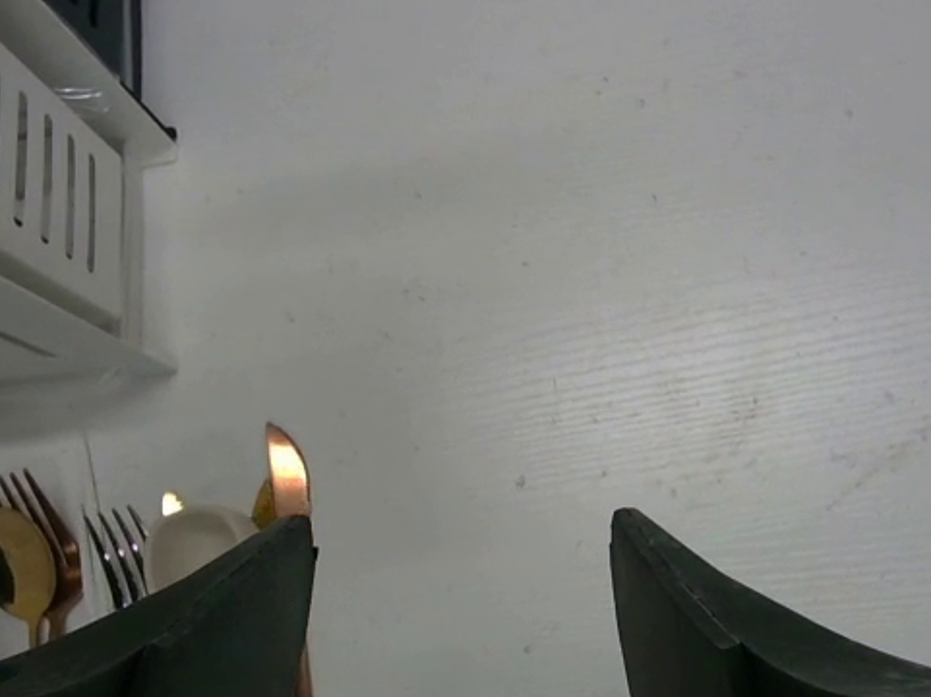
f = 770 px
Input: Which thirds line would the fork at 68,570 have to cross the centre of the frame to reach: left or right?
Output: right
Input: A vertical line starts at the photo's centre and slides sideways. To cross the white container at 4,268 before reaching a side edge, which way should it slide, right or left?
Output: left
